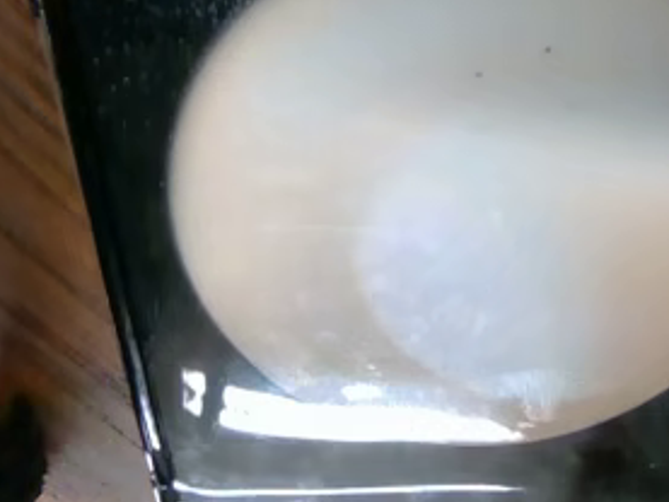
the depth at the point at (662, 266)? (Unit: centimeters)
7.1cm
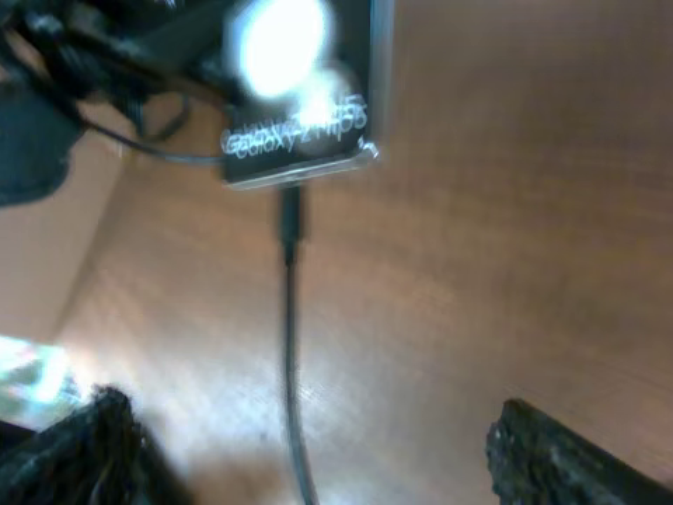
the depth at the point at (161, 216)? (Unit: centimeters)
66.8cm
